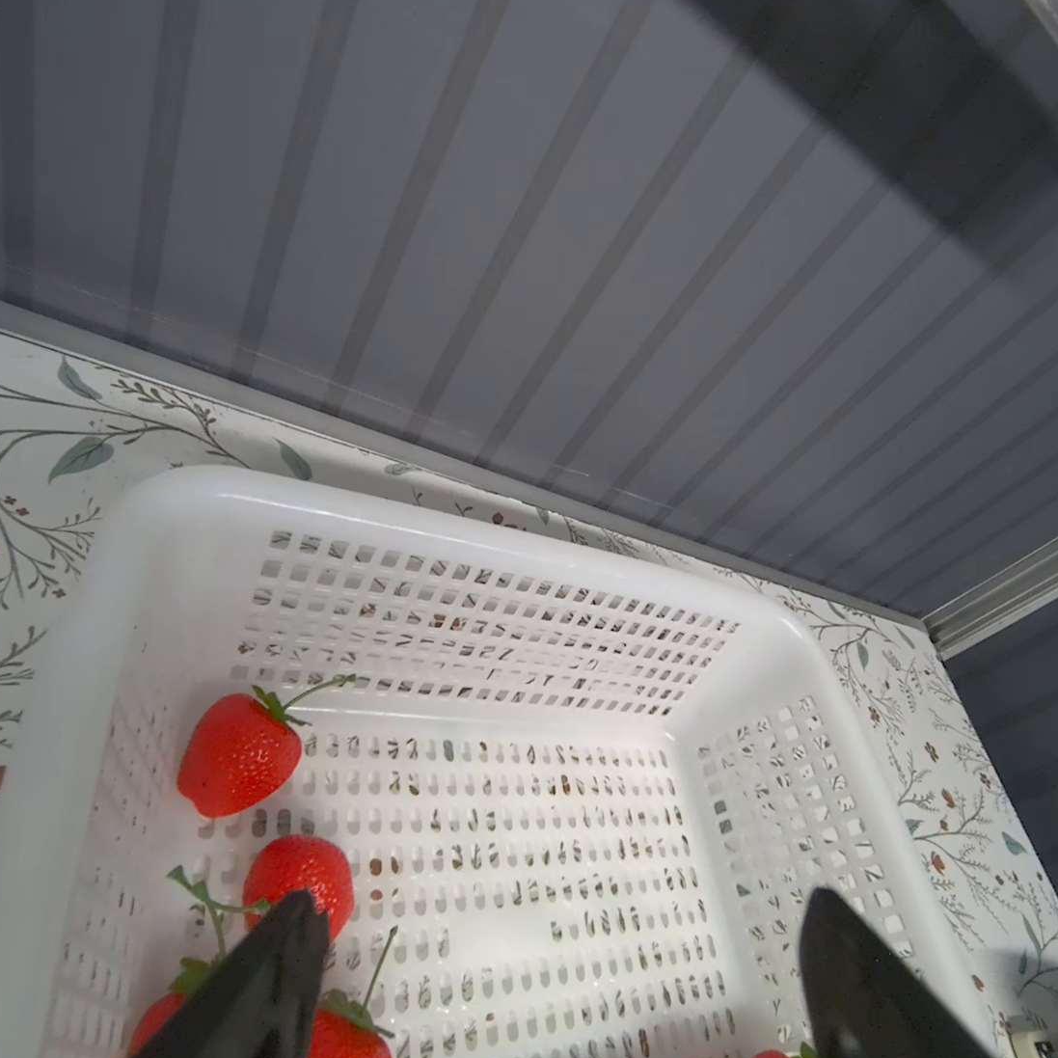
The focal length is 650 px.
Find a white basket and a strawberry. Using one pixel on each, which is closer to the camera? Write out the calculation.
White basket: pixel (592, 780), depth: about 36.5 cm
Strawberry: pixel (239, 764), depth: about 24.5 cm
Compare the depths: 24.5 < 36.5
Closer to the camera: strawberry
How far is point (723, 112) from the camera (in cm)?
32.8
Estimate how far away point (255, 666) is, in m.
0.279
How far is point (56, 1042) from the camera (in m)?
0.145
